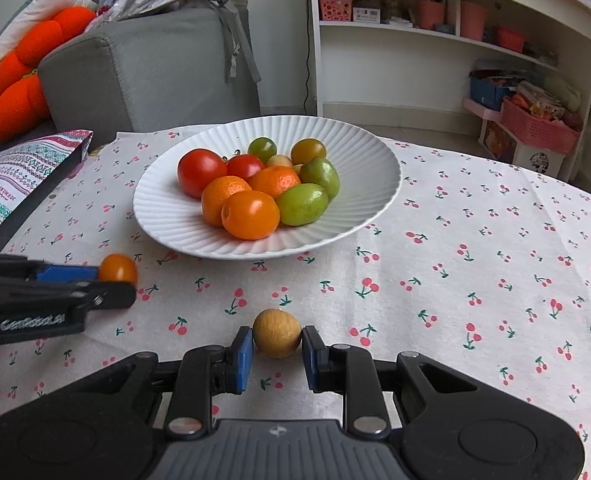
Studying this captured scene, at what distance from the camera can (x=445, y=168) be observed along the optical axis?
31.0 cm

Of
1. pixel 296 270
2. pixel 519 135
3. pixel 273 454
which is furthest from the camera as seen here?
pixel 519 135

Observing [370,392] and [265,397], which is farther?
[265,397]

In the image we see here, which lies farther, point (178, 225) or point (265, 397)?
point (178, 225)

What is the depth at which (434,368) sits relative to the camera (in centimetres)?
7.9

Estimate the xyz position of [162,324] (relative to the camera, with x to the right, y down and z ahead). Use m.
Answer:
(-0.086, 0.054, 0.186)

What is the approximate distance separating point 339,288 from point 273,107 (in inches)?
45.83

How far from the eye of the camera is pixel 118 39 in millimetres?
338

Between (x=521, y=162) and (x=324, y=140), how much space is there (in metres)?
0.99

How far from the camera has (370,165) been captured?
0.25m

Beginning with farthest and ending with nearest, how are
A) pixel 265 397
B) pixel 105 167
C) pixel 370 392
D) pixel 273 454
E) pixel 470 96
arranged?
pixel 470 96 → pixel 105 167 → pixel 265 397 → pixel 370 392 → pixel 273 454

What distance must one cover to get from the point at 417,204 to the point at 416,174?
1.93 inches

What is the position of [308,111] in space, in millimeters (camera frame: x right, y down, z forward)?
(54, -491, 1131)

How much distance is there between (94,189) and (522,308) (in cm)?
45.5

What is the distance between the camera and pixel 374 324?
182mm

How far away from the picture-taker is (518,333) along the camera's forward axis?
0.535 feet

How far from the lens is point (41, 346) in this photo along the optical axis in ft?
0.55

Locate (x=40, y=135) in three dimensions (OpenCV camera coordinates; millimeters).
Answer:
(-496, -220, 440)

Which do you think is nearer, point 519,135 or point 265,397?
point 265,397

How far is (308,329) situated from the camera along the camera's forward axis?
13.1cm

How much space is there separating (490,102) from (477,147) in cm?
23.0

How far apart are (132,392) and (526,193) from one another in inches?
15.08

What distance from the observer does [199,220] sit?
0.23 metres
